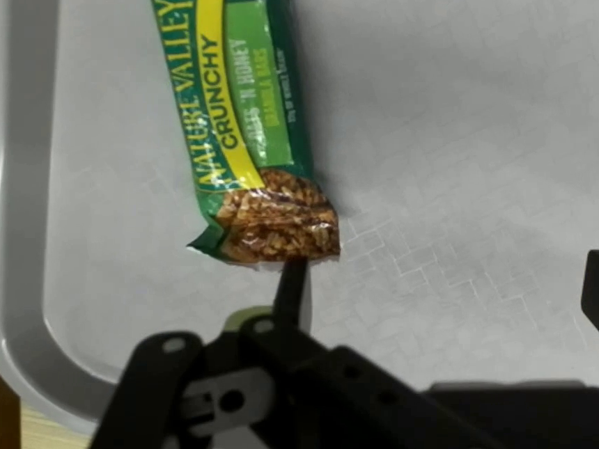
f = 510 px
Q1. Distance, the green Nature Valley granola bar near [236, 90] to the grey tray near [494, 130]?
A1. About 3.7 inches

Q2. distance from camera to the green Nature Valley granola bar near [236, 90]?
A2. About 6.5 inches

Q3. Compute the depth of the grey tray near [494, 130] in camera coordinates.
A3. About 7.1 inches

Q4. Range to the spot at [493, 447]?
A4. About 2.8 inches

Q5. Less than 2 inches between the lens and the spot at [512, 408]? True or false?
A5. False

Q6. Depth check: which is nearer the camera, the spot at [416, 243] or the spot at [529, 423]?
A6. The spot at [529, 423]

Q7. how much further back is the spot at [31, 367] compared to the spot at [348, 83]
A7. About 2.4 inches

